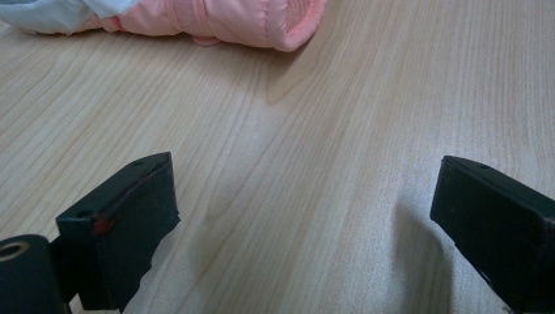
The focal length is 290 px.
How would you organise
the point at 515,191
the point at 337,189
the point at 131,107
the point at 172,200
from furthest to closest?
the point at 131,107
the point at 337,189
the point at 172,200
the point at 515,191

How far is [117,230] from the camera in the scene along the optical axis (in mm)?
64

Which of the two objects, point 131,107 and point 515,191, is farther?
point 131,107

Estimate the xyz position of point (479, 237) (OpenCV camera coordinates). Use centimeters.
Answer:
(5.0, 2.0, 7.0)

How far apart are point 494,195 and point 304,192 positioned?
2.37 inches

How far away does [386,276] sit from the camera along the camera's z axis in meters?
0.09

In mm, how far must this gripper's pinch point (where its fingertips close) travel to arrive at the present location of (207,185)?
38

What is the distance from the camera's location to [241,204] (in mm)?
110

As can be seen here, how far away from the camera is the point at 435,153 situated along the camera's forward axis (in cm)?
11.4

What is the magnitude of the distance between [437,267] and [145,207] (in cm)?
9.3

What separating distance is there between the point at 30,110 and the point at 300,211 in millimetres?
147

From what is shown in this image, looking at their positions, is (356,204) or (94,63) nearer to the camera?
(356,204)

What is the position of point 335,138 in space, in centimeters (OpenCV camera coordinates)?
(2.5, -0.8, 12.1)

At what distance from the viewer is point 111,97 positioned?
144 millimetres

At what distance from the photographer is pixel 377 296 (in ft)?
0.30

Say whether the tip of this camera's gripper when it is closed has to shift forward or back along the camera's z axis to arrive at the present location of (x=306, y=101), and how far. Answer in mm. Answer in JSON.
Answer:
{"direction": "forward", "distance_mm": 18}

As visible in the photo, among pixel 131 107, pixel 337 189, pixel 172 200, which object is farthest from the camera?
pixel 131 107

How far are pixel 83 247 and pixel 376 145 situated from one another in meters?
0.10

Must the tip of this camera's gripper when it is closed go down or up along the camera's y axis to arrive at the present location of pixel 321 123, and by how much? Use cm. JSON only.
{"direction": "up", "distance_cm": 2.2}

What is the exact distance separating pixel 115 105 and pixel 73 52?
0.06 meters

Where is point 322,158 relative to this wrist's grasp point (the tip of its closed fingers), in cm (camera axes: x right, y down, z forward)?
(0.9, -0.7, 0.3)

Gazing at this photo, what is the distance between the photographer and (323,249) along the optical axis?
99 millimetres

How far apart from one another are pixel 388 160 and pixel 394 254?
3.7cm

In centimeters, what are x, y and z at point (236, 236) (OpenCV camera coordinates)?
(-1.5, 2.9, 10.4)

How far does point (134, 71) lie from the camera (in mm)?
153

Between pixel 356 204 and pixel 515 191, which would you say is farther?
pixel 356 204

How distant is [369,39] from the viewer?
149 mm
